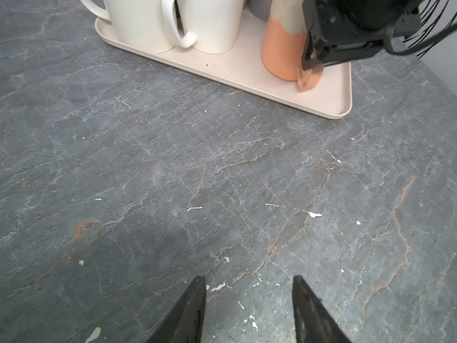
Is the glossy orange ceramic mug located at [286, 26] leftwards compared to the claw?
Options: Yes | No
No
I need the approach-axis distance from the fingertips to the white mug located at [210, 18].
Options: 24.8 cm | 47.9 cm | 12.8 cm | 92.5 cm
24.8 cm
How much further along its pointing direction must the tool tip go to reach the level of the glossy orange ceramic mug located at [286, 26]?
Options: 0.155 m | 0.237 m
0.237 m
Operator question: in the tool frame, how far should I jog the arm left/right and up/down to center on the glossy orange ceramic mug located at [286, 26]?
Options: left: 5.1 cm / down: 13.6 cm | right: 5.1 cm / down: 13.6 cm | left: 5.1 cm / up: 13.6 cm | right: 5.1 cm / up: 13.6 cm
right: 5.1 cm / up: 13.6 cm
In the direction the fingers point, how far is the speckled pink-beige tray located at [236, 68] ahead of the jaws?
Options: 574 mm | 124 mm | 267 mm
267 mm
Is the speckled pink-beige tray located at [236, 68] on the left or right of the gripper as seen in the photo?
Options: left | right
left
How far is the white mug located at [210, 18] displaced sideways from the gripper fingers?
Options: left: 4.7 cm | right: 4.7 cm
left: 4.7 cm
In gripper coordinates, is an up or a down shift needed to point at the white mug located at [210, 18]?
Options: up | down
up
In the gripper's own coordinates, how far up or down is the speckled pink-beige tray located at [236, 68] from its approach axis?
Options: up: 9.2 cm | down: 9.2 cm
up: 9.2 cm
